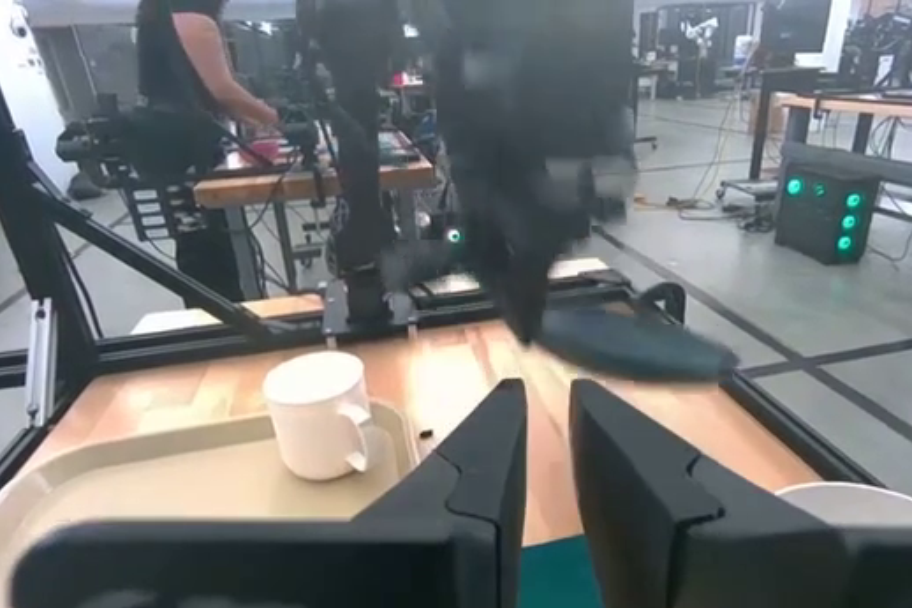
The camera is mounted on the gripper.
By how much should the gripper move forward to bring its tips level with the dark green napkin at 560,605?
Estimated 19.2 centimetres.
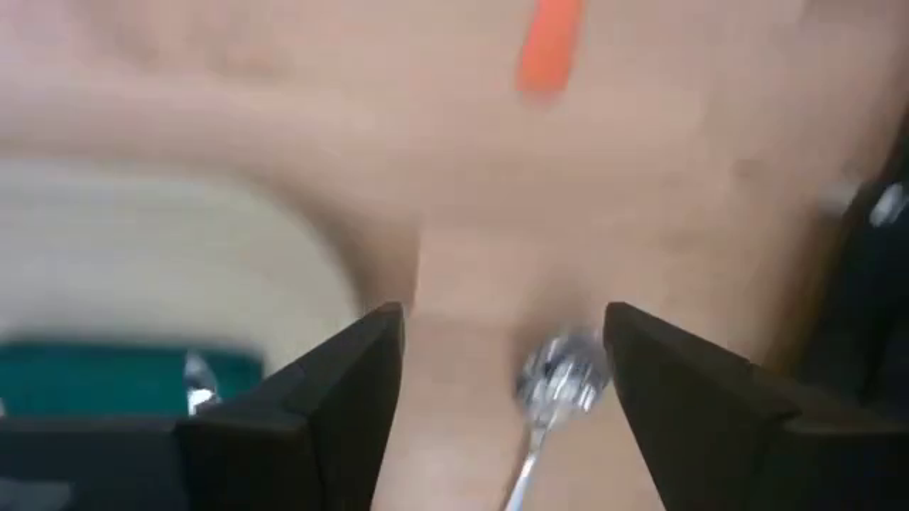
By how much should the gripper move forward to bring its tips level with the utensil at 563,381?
Estimated 7.8 centimetres.
